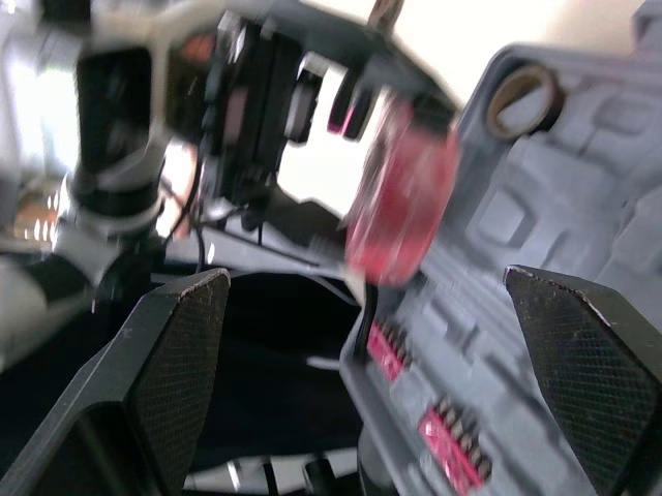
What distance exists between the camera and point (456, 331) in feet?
0.782

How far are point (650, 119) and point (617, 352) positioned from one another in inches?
5.97

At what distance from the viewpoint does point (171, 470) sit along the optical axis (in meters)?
0.066

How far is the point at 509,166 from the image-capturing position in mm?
224

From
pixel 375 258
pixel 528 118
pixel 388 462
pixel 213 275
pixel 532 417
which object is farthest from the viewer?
pixel 388 462

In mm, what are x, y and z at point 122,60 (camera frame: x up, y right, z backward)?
(73, -81, -156)

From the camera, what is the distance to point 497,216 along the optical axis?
226 mm

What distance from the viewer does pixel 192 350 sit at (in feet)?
0.249

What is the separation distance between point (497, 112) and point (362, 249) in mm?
163

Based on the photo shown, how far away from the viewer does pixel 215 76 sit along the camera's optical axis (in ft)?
0.479

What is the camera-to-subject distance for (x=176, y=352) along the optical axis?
2.71 inches

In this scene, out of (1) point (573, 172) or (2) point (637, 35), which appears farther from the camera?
(1) point (573, 172)

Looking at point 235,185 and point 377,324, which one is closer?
point 235,185

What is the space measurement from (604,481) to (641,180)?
0.146 metres

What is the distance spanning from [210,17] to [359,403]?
0.253 m

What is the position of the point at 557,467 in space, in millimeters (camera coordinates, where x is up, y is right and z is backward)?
(-94, 97, -170)

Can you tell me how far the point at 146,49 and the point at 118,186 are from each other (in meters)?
0.150

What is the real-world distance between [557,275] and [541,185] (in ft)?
0.443

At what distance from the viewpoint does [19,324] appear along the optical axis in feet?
0.912

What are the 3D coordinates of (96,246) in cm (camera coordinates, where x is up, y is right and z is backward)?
(0.1, -18.3, -31.5)

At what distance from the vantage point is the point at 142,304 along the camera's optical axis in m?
0.073

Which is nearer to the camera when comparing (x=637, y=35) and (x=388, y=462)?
(x=637, y=35)

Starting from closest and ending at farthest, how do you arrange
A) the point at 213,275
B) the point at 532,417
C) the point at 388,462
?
the point at 213,275 < the point at 532,417 < the point at 388,462
